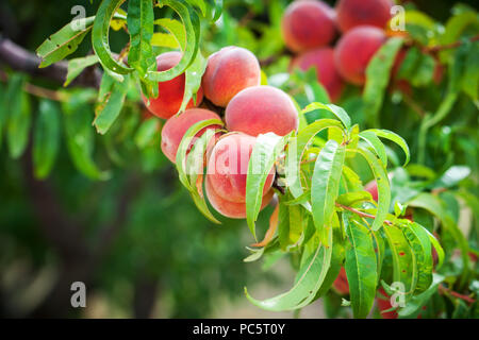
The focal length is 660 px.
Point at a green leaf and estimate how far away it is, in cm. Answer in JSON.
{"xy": [326, 186], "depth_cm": 58.2}
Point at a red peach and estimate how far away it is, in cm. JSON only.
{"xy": [261, 112], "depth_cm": 65.0}
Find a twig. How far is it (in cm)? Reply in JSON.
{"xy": [361, 213], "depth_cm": 63.9}
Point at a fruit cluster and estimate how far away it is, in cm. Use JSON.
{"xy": [237, 117], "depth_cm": 65.5}
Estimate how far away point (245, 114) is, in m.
0.651
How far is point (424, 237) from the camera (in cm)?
62.9
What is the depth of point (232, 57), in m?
0.695
